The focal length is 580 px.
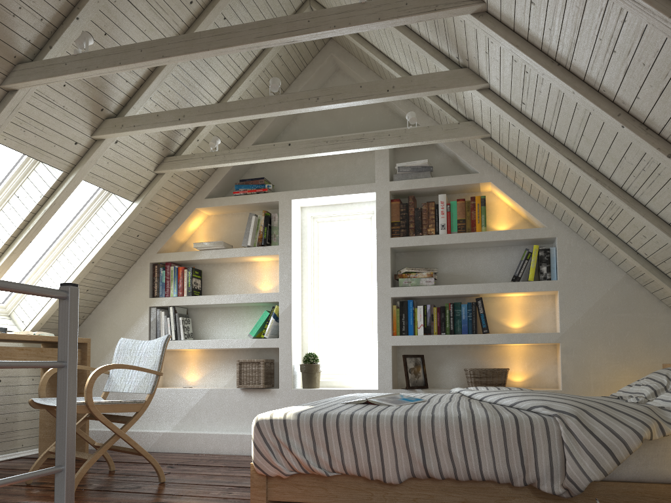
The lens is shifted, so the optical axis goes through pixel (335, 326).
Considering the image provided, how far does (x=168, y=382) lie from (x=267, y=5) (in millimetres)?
2701

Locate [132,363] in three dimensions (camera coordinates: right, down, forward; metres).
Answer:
(-1.16, 0.21, 3.31)

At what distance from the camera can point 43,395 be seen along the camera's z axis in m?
3.11

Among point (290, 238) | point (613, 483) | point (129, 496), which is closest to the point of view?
point (613, 483)

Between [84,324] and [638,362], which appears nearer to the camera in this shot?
[638,362]

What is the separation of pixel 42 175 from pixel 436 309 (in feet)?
8.11

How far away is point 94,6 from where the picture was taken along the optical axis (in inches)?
101

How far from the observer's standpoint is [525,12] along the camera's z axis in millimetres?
1875

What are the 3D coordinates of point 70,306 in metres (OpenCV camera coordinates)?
(-0.65, -0.05, 1.41)

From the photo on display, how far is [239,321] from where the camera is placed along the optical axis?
4315 millimetres

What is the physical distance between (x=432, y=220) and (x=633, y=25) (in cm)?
228

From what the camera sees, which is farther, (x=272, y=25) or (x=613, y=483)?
(x=272, y=25)

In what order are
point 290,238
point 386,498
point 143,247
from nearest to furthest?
1. point 386,498
2. point 290,238
3. point 143,247

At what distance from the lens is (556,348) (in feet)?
12.1

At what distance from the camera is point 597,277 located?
11.4 feet

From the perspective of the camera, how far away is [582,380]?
346cm

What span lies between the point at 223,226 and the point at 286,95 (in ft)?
5.59

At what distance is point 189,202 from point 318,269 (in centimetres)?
108

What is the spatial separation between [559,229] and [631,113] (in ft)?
5.56

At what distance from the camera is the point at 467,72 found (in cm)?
262

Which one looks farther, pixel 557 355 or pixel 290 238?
pixel 290 238

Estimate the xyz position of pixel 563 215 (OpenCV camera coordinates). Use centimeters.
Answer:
(135, -65, 341)

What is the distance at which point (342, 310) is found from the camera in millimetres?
4268
